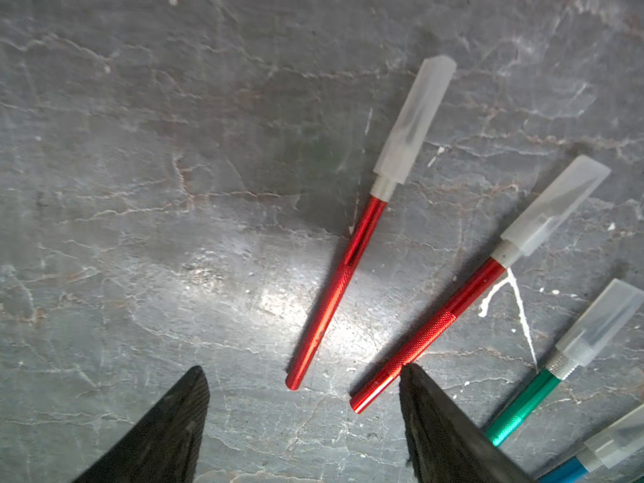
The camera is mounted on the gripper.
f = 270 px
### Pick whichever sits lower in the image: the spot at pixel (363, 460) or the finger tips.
the spot at pixel (363, 460)

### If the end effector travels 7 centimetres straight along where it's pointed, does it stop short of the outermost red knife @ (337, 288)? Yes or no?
no

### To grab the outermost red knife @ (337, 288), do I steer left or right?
right

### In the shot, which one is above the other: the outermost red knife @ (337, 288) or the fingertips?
the outermost red knife @ (337, 288)

